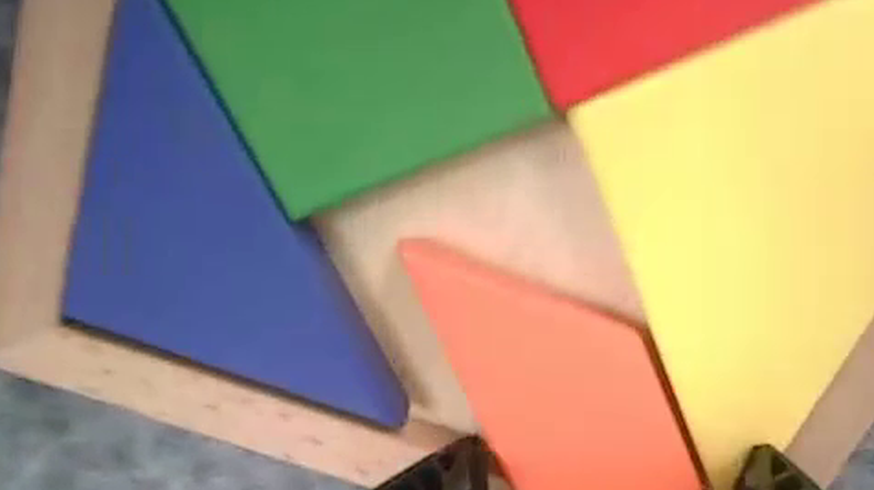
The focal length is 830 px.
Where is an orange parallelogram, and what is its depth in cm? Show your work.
Pixel: (551, 389)
Edges: (497, 461), (667, 382)
Apparent size = √((667 - 497)² + (461 - 382)²) = 187 px
Real size ≈ 3.0 cm
Depth = focal length · real size / apparent size = 830 · 3.0 / 187 = 13.3 cm
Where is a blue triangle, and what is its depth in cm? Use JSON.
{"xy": [193, 245], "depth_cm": 11.8}
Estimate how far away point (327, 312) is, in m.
0.122
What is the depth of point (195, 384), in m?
0.126
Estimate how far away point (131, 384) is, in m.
0.126
